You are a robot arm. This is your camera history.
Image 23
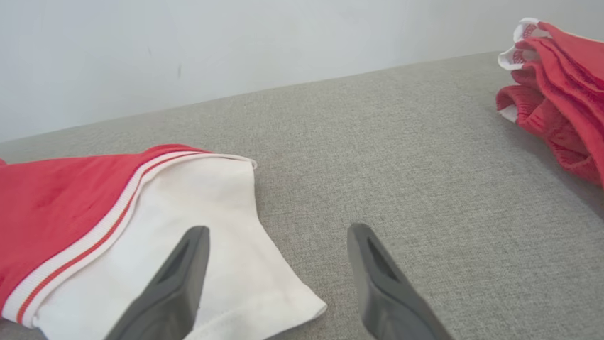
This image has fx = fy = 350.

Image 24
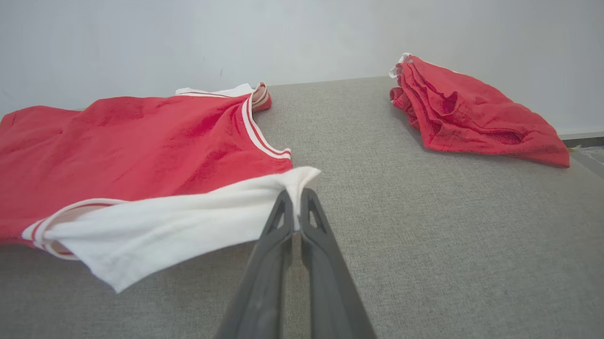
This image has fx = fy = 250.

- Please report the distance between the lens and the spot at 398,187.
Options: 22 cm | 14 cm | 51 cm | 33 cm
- 22 cm
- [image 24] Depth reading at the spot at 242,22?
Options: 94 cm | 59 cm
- 59 cm
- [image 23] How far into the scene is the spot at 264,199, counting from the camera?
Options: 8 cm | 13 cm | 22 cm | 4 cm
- 22 cm
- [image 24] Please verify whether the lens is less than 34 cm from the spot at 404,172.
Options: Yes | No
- Yes
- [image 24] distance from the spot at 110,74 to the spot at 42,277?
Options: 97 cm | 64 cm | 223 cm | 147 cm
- 64 cm
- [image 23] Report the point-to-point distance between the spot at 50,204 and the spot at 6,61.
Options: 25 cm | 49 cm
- 49 cm
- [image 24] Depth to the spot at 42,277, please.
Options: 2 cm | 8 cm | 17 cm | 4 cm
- 17 cm
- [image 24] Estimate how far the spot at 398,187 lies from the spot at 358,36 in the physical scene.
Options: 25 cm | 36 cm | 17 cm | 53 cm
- 53 cm
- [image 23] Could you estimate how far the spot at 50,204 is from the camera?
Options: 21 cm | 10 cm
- 21 cm
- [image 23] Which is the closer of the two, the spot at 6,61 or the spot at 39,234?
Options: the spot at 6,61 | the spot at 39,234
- the spot at 39,234
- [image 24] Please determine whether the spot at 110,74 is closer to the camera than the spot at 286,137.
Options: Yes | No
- No
